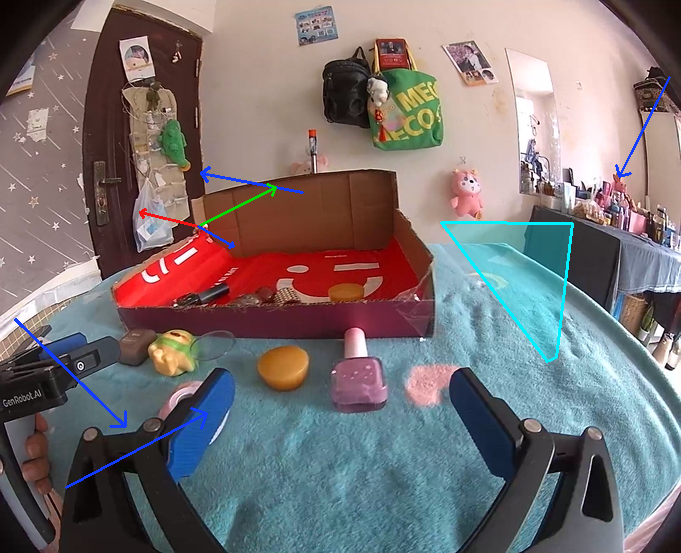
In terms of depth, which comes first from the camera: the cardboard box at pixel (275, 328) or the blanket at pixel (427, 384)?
blanket

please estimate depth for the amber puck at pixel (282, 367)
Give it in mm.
173

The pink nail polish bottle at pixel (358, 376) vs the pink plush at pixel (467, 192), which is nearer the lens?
pink nail polish bottle

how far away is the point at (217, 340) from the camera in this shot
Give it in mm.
234

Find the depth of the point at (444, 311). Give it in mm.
251

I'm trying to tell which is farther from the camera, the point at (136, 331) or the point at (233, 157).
point at (233, 157)

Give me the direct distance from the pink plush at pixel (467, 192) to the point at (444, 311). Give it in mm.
1035

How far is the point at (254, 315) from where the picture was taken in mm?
211

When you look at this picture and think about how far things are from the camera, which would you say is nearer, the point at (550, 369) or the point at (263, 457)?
point at (263, 457)

